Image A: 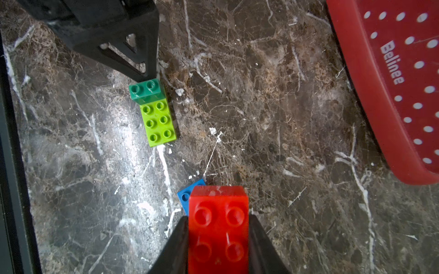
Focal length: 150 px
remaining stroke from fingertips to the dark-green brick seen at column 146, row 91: 4.1 inches.
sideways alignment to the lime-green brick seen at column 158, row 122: 2.8 inches to the left.
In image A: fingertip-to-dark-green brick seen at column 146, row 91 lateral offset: 3.1 inches to the left.
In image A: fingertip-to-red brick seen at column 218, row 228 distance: 0.7 inches.
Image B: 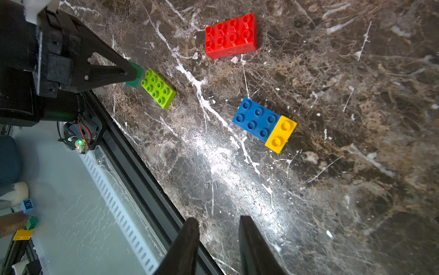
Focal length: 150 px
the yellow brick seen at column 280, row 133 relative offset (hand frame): 2.3 inches to the right / 1.0 inches up / 2.8 inches forward.
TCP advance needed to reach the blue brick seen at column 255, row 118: 4.1 inches.
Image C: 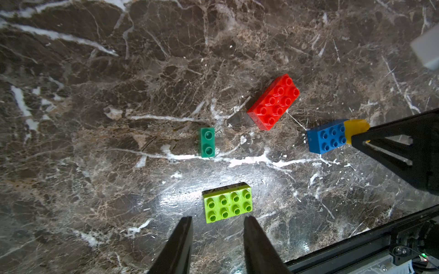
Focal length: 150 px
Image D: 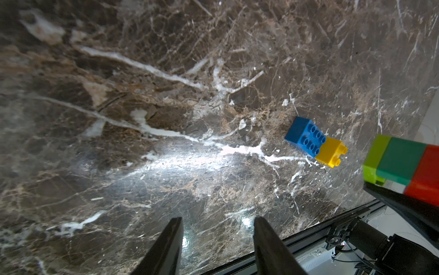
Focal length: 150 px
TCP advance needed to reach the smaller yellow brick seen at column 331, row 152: 4.2 inches.
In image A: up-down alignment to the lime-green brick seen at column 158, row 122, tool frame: 0.9 inches up.
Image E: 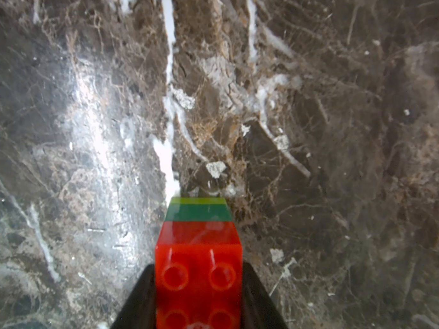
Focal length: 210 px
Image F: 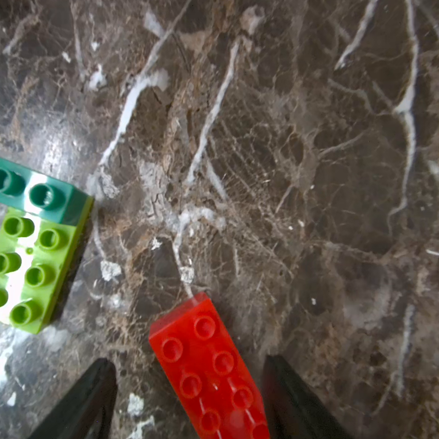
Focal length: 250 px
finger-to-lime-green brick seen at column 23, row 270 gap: 3.4 inches.
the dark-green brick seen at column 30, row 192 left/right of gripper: Left.
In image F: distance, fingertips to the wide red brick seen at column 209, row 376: 0.7 inches.
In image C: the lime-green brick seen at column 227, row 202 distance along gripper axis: 2.9 inches.
